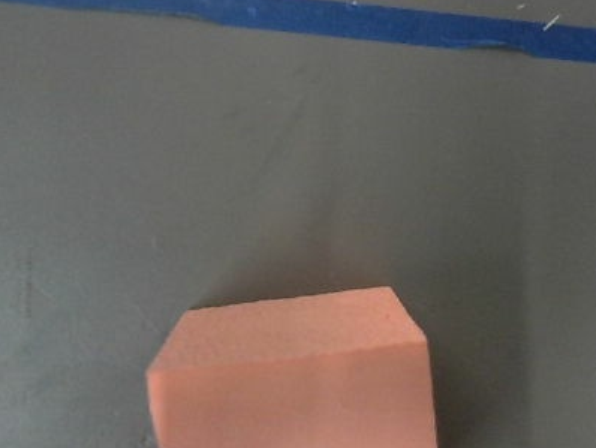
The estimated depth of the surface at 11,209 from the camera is 20 centimetres.
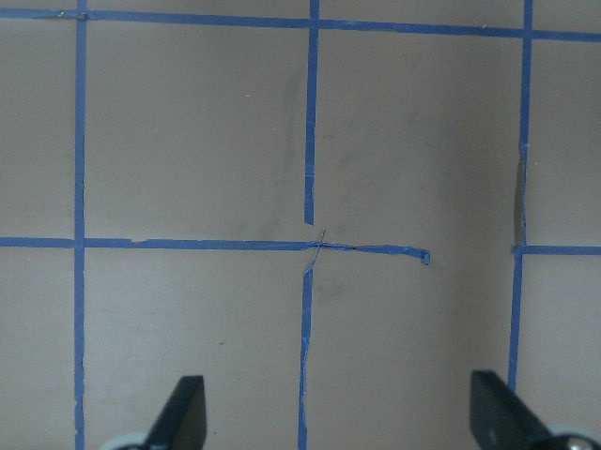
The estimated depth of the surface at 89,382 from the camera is 48 centimetres.
